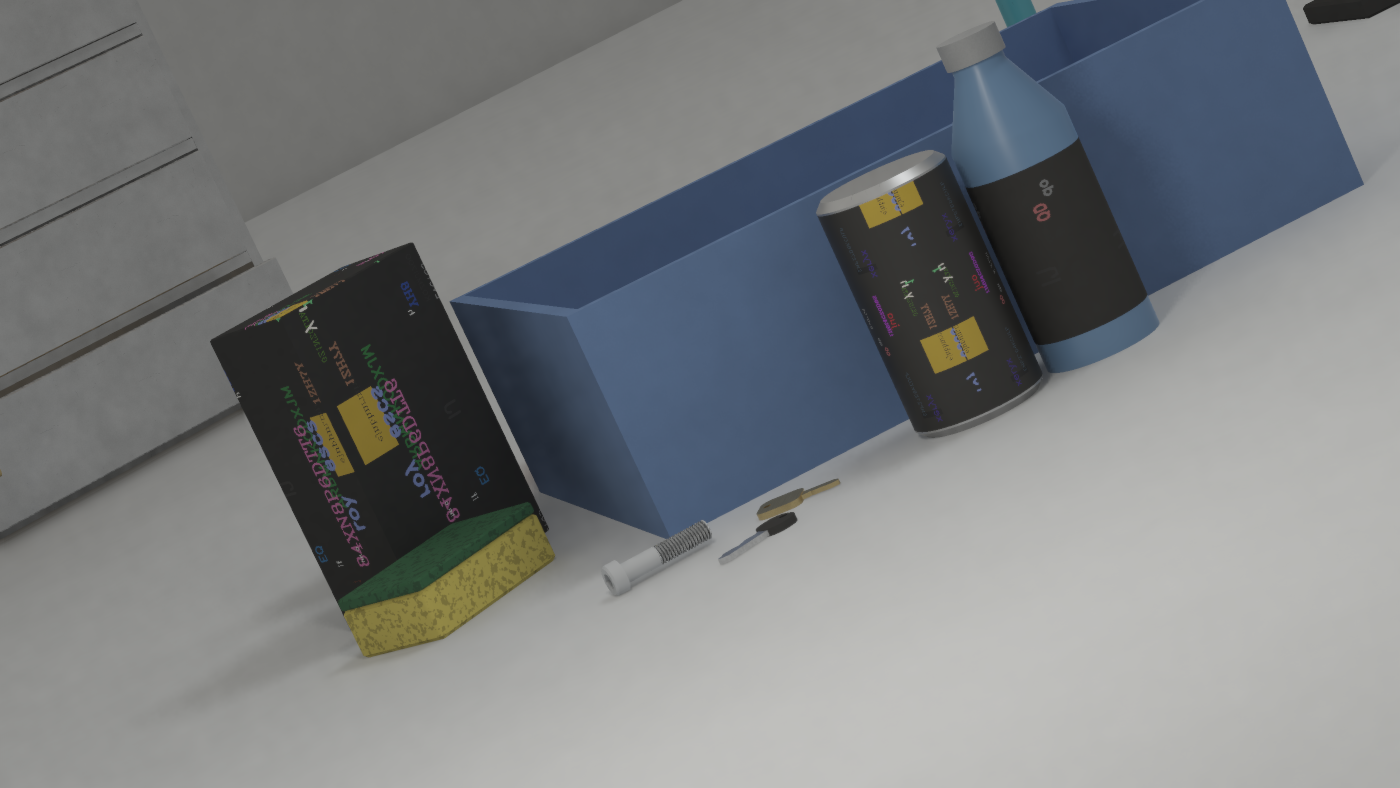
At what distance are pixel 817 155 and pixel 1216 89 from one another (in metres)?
0.317

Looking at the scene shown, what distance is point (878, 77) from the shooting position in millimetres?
3288

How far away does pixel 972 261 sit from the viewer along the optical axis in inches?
62.10

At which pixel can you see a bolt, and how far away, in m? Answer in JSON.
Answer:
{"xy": [653, 557], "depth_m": 1.579}

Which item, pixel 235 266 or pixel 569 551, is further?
pixel 235 266

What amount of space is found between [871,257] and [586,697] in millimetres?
275

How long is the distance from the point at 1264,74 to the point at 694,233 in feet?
1.225

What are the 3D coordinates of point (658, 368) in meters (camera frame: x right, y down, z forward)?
(-0.020, -0.012, 1.635)

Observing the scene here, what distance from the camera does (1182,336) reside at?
1.573m

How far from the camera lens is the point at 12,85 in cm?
291.5

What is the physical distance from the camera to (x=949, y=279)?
157.0cm

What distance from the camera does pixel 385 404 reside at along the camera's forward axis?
174.8 centimetres

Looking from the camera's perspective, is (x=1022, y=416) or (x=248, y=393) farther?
(x=248, y=393)

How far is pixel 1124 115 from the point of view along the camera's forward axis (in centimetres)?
169.0

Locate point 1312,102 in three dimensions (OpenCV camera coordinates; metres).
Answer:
(0.308, -0.146, 1.715)

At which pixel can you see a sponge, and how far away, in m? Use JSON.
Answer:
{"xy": [447, 580], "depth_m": 1.667}

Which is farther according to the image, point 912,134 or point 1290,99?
point 912,134

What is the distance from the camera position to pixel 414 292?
177.5cm

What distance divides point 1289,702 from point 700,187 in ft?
3.142
